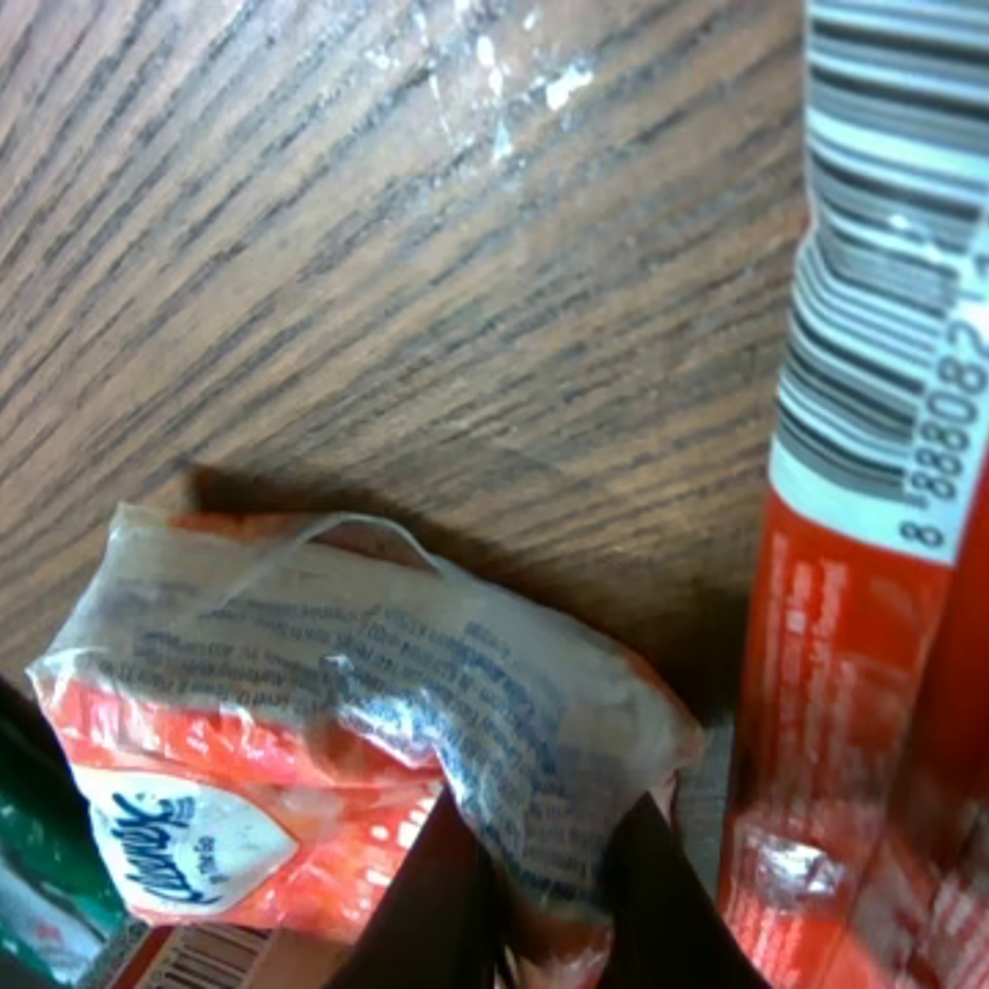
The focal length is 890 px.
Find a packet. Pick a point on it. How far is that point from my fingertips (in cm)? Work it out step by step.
Where the fingertips would meet: pixel (550, 819), depth ~ 9.5 cm
Packet: pixel (289, 677), depth ~ 8.4 cm
Ahead = object depth - fingertip depth = 8.4 - 9.5 = -1.1 cm
Right of the fingertips ~ -2.5 cm
Down from the fingertips ~ -1.7 cm
Total distance = sqrt(ahead**2 + right**2 + down**2) = sqrt((-1.1)**2 + (-2.5)**2 + (-1.7)**2) = 3.2 cm
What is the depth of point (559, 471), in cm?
8.0
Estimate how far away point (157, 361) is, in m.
0.092
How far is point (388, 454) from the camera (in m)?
0.088
